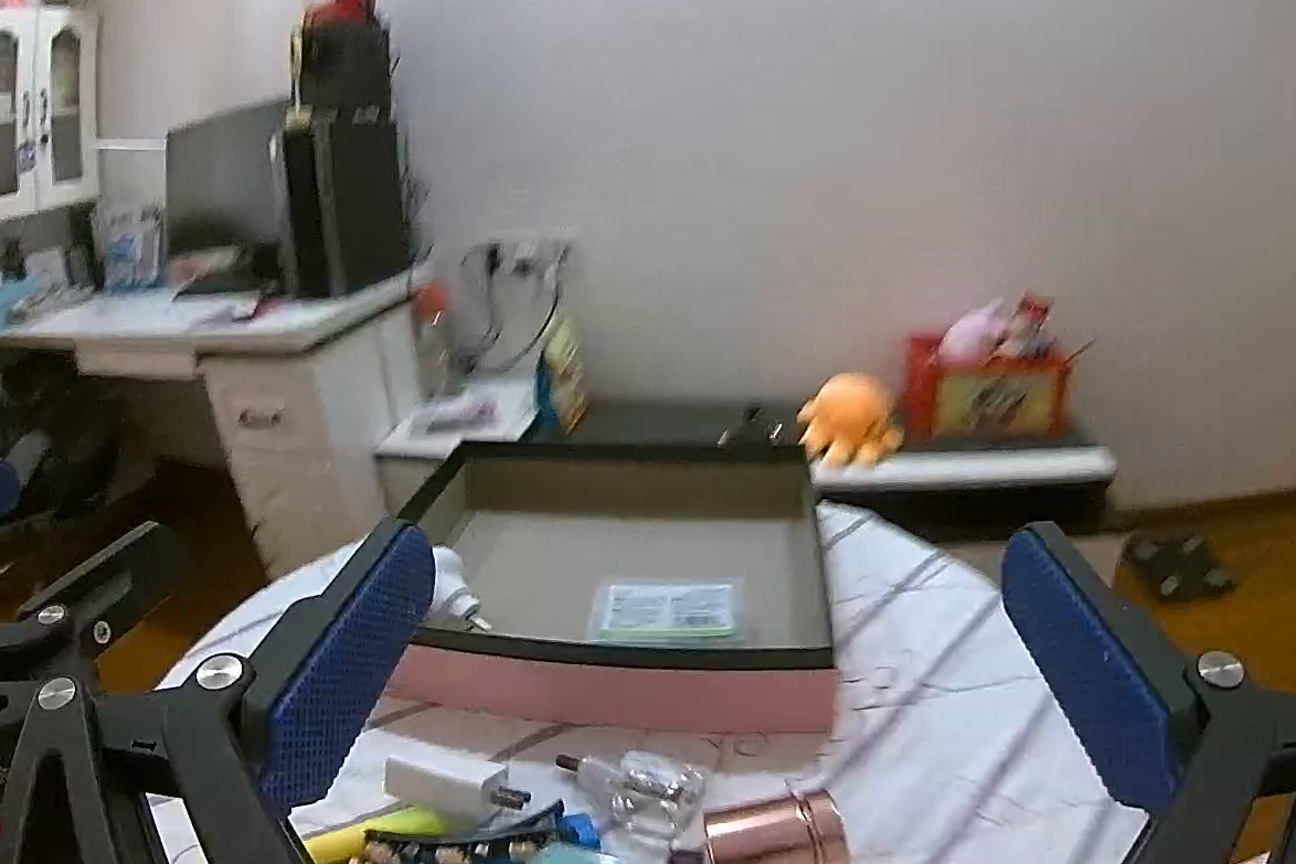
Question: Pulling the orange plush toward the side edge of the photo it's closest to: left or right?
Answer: right

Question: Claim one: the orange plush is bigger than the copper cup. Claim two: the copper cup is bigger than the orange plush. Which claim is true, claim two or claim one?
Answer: claim one

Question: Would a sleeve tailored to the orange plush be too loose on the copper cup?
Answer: yes

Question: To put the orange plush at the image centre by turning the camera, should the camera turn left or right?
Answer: right

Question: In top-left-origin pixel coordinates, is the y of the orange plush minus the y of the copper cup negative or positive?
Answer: negative

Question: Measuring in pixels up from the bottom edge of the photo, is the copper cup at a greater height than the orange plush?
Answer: no

